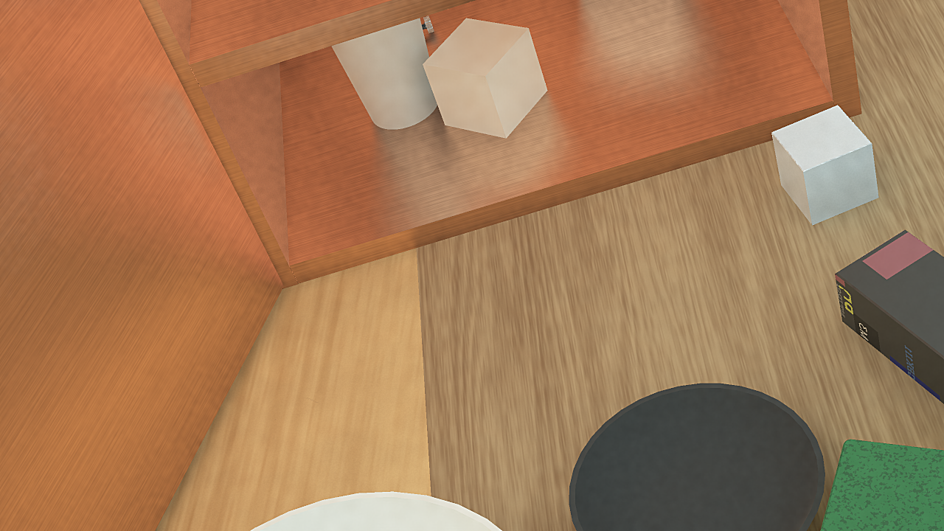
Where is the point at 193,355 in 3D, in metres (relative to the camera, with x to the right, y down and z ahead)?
(-0.155, 0.050, 0.823)

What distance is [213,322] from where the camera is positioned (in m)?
0.840

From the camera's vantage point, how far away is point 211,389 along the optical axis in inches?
33.05

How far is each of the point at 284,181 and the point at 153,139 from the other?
0.186 m

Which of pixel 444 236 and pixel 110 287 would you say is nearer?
pixel 110 287

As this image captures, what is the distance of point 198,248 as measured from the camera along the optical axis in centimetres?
82.5

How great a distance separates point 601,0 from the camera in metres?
1.018

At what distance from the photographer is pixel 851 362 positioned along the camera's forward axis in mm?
747

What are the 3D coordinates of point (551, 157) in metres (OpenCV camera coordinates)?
(0.049, -0.066, 0.909)

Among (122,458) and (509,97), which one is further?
(509,97)

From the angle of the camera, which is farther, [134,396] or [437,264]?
[437,264]

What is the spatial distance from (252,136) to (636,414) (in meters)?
0.320

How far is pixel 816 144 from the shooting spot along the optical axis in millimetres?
811

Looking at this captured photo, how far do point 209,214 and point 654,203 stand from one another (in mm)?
260

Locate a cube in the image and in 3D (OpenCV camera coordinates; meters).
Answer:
(486, 77), at (0.009, -0.115, 0.904)

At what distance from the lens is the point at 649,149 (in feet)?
2.914

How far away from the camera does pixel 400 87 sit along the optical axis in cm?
94.9

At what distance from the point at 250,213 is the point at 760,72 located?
324 millimetres
